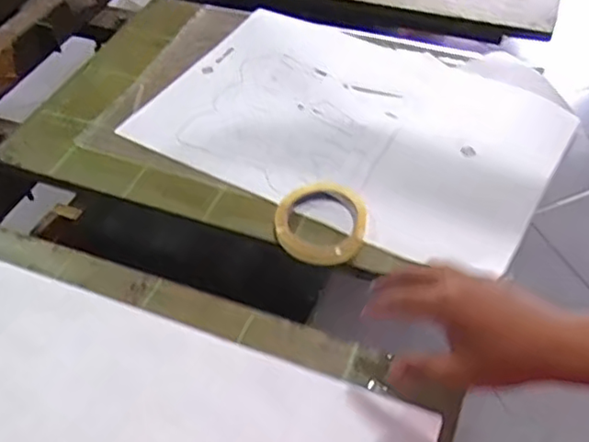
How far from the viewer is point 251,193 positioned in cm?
69.6

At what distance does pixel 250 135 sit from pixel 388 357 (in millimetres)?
334

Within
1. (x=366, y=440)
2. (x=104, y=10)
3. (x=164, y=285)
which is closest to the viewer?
(x=366, y=440)

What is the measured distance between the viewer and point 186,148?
0.748 meters

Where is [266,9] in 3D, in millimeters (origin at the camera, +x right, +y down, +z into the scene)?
(-40, -304, 909)

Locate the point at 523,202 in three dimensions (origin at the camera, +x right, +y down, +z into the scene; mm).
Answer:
(236, -19, 650)

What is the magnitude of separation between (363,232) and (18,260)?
350mm

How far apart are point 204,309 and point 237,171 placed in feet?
0.636

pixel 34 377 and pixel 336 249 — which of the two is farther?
pixel 336 249

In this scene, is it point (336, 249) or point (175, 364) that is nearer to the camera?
point (175, 364)

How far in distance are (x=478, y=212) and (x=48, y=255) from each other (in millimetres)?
442

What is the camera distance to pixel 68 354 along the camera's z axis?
1.837ft

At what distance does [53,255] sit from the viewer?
64.2 cm

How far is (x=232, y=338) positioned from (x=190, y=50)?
1.578 feet

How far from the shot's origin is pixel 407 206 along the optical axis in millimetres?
671

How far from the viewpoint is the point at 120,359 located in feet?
1.824

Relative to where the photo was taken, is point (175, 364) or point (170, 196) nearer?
point (175, 364)

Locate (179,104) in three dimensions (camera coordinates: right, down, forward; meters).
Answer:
(-0.145, -0.147, 0.796)

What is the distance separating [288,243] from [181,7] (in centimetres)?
50.9

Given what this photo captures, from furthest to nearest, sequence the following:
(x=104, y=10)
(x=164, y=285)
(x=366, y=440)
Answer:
1. (x=104, y=10)
2. (x=164, y=285)
3. (x=366, y=440)

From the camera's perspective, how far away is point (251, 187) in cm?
70.5

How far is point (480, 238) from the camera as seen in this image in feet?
2.111

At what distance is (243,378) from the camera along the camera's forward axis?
0.546 m
